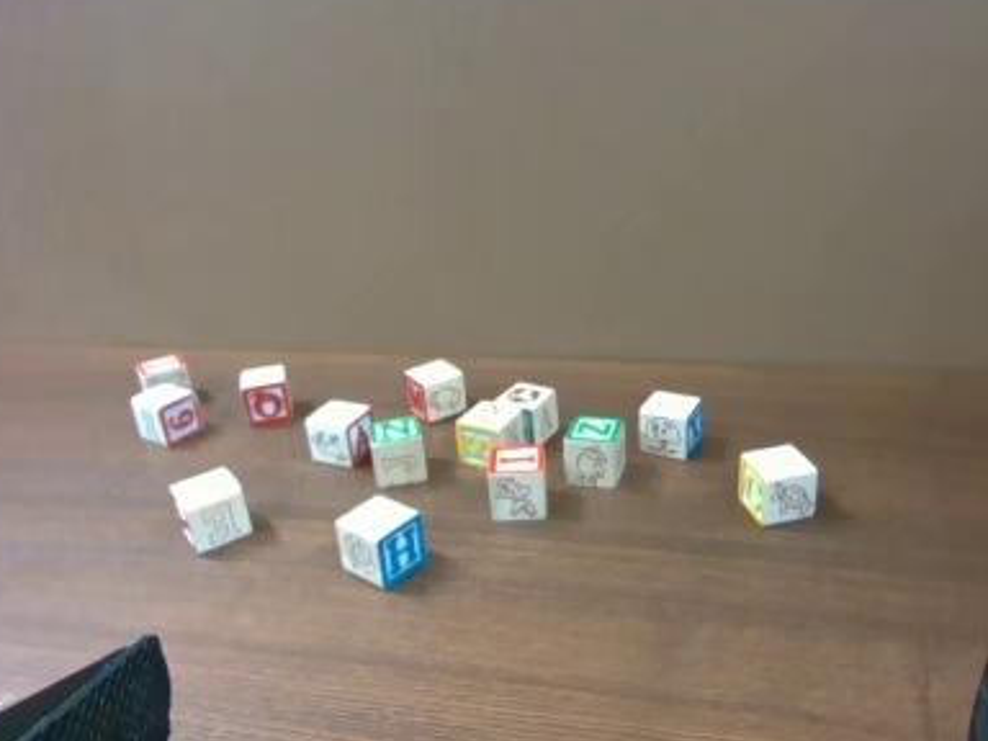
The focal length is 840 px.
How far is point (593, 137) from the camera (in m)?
0.574
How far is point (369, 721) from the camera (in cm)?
33.2
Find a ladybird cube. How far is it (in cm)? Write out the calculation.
Pixel: (335, 425)
Opposite edges: (334, 463), (338, 399)
Size in pixels = sqrt((338 - 334)^2 + (463 - 399)^2) = 64 px
True size: about 4.0 cm
Depth = focal length * true size / size in pixels = 840 * 4.0 / 64 = 52.5 cm
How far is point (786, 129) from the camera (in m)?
0.549
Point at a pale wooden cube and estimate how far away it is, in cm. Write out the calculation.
Pixel: (209, 503)
Opposite edges: (200, 474), (223, 545)
Size in pixels = sqrt((223 - 200)^2 + (545 - 474)^2) = 75 px
True size: about 4.0 cm
Depth = focal length * true size / size in pixels = 840 * 4.0 / 75 = 44.8 cm
